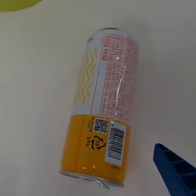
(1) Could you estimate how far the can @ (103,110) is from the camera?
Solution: Estimated at 17.9 centimeters.
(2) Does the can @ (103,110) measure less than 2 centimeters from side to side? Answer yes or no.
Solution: No.
